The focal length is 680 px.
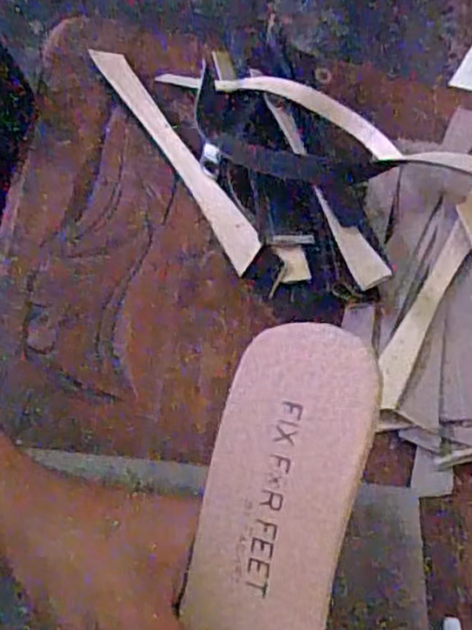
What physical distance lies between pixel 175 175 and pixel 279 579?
26.9 cm

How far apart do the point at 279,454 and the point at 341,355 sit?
40 mm

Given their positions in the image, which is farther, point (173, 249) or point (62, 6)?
point (62, 6)

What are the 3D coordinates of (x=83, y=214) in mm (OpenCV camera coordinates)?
(-93, -61, 411)

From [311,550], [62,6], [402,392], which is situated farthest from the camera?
[62,6]

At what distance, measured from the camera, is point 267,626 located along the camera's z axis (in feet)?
0.756

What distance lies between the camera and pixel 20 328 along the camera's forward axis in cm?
37.4

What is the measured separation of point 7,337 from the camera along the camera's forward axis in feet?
1.210

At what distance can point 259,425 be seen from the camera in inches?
9.38

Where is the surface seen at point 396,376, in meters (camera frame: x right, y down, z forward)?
(0.089, 0.034, 0.376)

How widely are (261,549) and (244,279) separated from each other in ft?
0.638

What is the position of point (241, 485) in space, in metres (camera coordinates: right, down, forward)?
(0.002, 0.059, 0.237)

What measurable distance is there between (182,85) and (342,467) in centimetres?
30.6

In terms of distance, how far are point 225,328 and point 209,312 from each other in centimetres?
1.4

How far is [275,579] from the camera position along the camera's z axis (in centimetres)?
23.1

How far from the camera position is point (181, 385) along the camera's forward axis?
0.371 metres

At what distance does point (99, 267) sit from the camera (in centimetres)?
40.1

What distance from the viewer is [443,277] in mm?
412

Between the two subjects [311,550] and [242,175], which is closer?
[311,550]

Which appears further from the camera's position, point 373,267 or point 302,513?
point 373,267

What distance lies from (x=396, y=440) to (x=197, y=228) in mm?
170

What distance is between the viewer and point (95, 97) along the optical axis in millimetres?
444

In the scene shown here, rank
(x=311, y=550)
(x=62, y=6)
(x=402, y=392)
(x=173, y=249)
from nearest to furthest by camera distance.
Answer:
(x=311, y=550) < (x=402, y=392) < (x=173, y=249) < (x=62, y=6)
